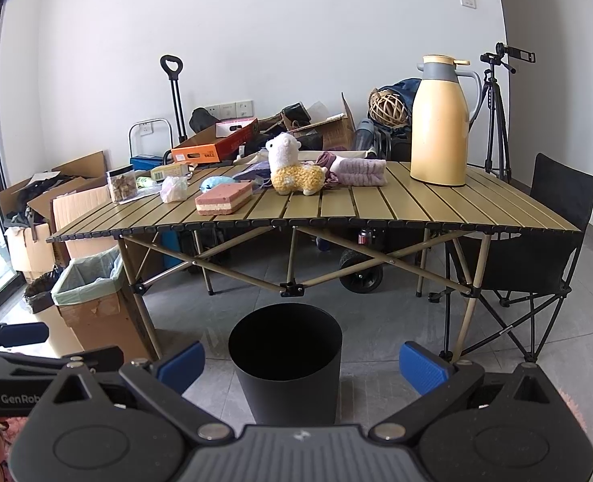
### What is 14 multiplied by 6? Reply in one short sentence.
14 multiplied by 6 is 84.

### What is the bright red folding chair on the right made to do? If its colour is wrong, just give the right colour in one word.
Black

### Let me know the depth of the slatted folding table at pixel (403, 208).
Roughly 494 mm.

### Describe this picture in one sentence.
A slatted folding table holding a stuffed animal, a large jug and other items stands in a cluttered room with cardboard boxes, a folding chair and a bin on the floor.

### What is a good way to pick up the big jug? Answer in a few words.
Grip its handle and keep it upright.

